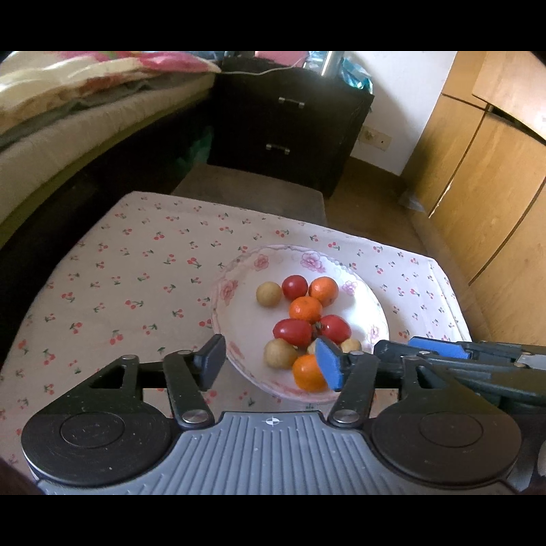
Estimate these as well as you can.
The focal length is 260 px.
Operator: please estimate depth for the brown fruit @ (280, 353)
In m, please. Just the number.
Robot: 0.212
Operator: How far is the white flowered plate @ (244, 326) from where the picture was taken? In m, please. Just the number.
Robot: 0.244
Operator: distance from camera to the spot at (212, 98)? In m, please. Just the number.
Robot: 0.731
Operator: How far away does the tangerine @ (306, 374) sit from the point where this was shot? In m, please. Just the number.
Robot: 0.194
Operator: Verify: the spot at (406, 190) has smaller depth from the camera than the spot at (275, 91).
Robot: no
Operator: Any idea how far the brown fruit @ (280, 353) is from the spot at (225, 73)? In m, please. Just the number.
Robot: 0.907
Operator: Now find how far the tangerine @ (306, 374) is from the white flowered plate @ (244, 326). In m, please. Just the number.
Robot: 0.080
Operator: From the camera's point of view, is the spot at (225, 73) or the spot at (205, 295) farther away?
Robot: spot at (225, 73)
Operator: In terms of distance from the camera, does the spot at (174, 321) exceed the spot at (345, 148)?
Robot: no
